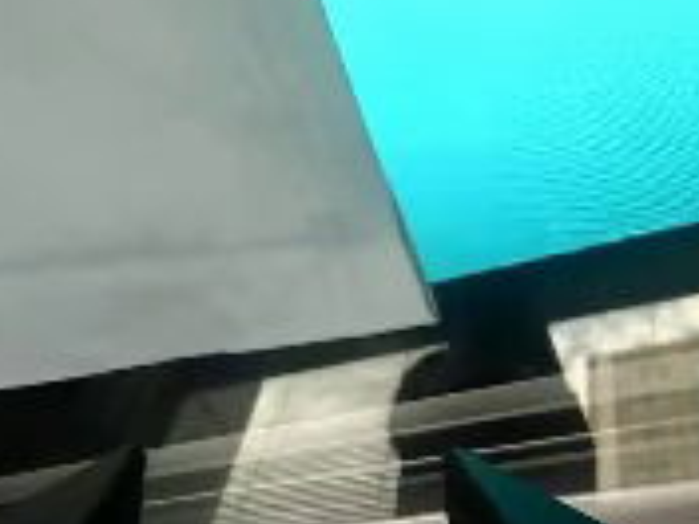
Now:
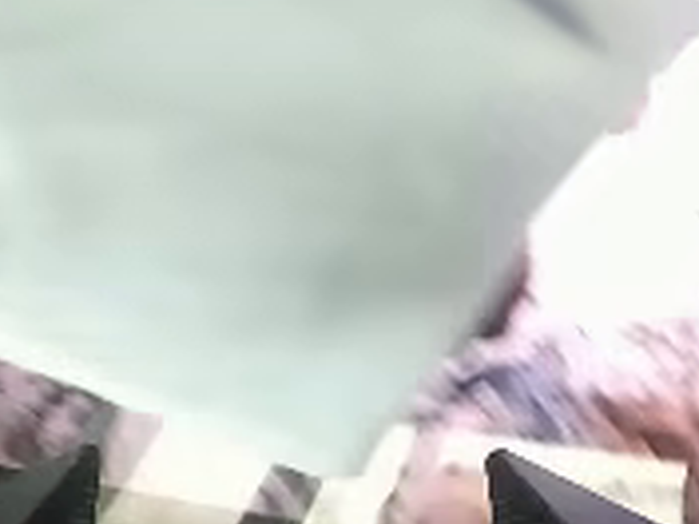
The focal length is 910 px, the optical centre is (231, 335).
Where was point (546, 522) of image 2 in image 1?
on the gripper
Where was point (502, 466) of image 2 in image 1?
on the gripper
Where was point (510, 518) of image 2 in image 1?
on the gripper
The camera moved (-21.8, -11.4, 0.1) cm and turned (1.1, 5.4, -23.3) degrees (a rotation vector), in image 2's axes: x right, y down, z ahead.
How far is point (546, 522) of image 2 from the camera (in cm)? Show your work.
In image 1: it moves with the camera, so can't triangulate
Depth: about 14.2 cm
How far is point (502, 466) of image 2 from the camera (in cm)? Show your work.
In image 1: it moves with the camera, so can't triangulate
Depth: about 16.4 cm
